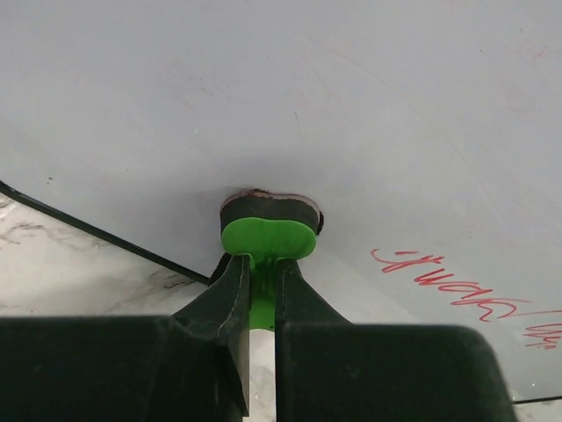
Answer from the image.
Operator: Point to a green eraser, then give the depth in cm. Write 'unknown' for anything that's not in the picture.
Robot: (267, 237), 13 centimeters
